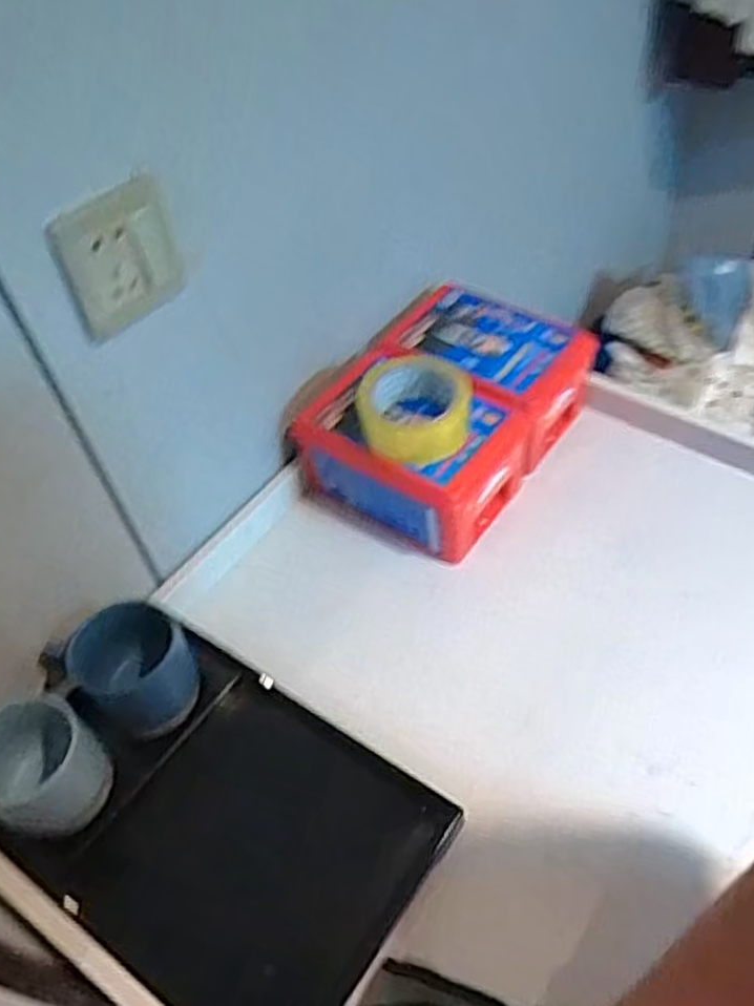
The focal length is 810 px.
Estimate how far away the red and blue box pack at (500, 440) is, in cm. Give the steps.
Edge pixels: (522, 309), (360, 514)
Physical size ~ 27.6 cm
Size in the image = sqrt((522 - 360)**2 + (514 - 309)**2) = 261 px
Distance from the camera = focal length * physical size / size in the image = 810 * 27.6 / 261 = 85.7 cm
